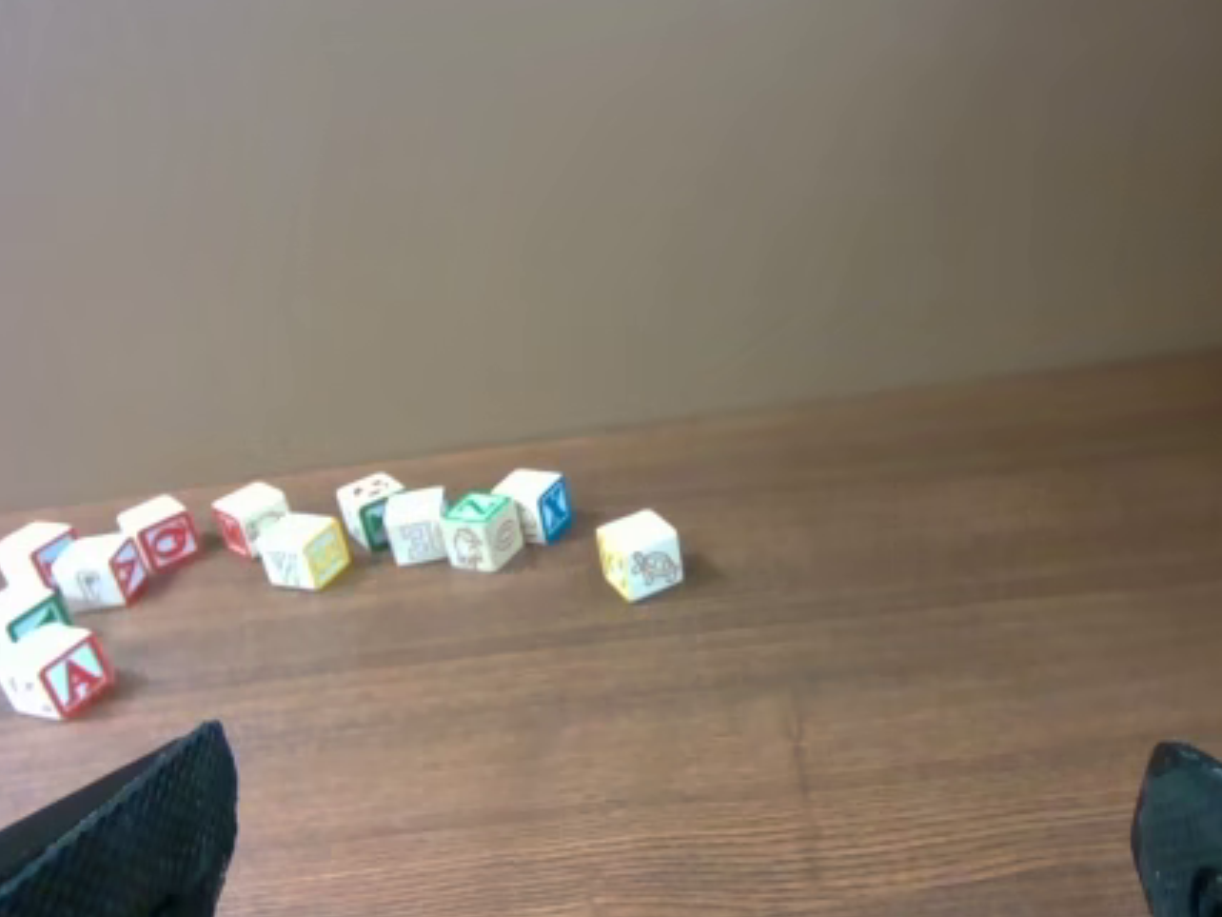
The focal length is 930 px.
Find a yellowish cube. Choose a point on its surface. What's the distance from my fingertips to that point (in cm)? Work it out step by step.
Where the fingertips would meet: at (685, 787), depth ≈ 9.5 cm
Yellowish cube: at (638, 555), depth ≈ 44.6 cm
Forward = object depth − fingertip depth = 44.6 − 9.5 = 35.1 cm
Right of the fingertips ≈ -2.4 cm
Down from the fingertips ≈ 1.7 cm
Straight-line distance = √(forward² + right² + down²) = √(35.1² + (-2.4)² + 1.7²) = 35.2 cm
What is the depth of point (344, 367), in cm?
60.7
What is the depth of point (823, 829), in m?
0.317
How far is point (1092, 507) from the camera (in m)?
0.482
